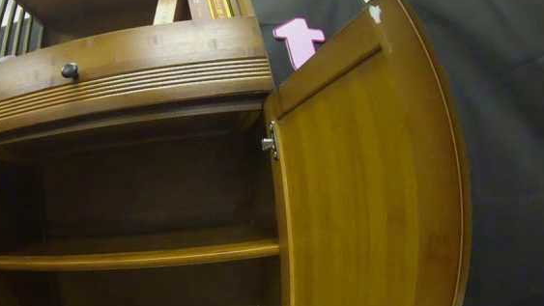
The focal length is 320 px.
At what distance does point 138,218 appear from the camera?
720 mm

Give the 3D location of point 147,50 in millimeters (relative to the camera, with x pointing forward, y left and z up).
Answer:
(417, 175, 181)

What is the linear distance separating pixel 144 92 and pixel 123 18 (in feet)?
2.04

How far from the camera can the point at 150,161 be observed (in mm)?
751

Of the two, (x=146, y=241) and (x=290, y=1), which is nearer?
(x=146, y=241)

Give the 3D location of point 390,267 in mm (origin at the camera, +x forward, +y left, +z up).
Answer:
(203, -94, -89)

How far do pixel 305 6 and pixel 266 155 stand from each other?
0.91 m

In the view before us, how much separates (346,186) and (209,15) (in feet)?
1.71

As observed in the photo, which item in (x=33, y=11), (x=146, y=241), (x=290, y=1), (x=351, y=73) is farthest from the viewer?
(x=290, y=1)

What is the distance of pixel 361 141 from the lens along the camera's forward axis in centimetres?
24.0

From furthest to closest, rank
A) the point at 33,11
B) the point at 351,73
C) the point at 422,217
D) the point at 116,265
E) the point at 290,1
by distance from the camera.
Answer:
the point at 290,1
the point at 33,11
the point at 116,265
the point at 351,73
the point at 422,217

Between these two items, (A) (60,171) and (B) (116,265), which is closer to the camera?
(B) (116,265)

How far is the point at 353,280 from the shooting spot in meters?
0.25

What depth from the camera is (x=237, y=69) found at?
432 millimetres

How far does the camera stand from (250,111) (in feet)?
1.51

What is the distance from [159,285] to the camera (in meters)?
0.71

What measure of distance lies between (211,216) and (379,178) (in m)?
0.61

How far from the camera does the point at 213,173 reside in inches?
30.79

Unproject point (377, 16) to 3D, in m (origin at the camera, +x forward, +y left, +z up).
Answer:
(0.186, -0.080, 0.105)

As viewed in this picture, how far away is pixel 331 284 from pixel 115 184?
25.29 inches

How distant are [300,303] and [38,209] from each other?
2.290 feet

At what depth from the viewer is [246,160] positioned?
0.78 m

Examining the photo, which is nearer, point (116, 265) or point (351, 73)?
point (351, 73)
